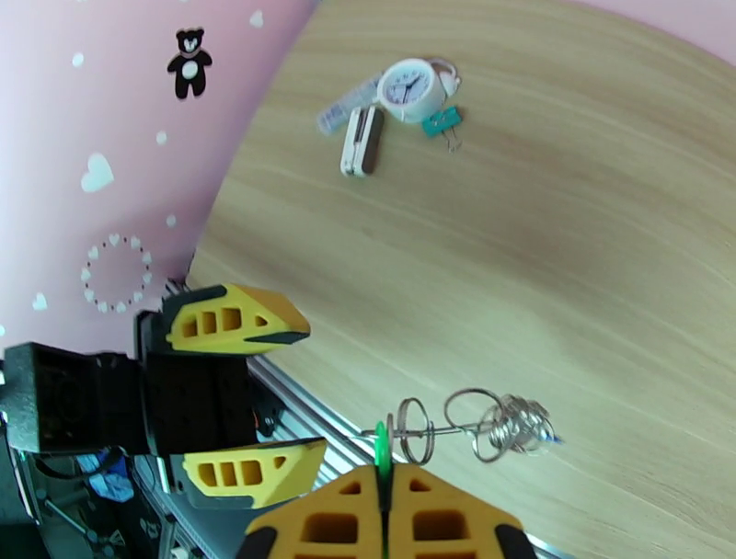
Say which is more distant from the camera: pixel (381, 12) or the white clock-face charm at (411, 85).
Answer: pixel (381, 12)
I'd like the distance from the camera to the teal clip at (442, 121).
Answer: ~46.3 centimeters
the depth at pixel (360, 344)?
Answer: ~50.0 centimeters
27 centimeters: is pixel (360, 89) farther than that from the camera? Write 1 for yes and 0 for no.
Answer: 1
Distance of pixel (228, 184) from camera < 200 centimeters? Write 1 for yes and 0 for no.
Answer: 1
Is the separation between pixel (231, 385) and the camera under 9 centimeters? Write 1 for yes and 0 for no.
Answer: 0
Pixel (142, 538) or pixel (499, 250), which one's closer?
Answer: pixel (499, 250)
what is distance between the white clock-face charm at (411, 85) and the teal clip at (442, 121)
Answer: ~7.3 centimeters
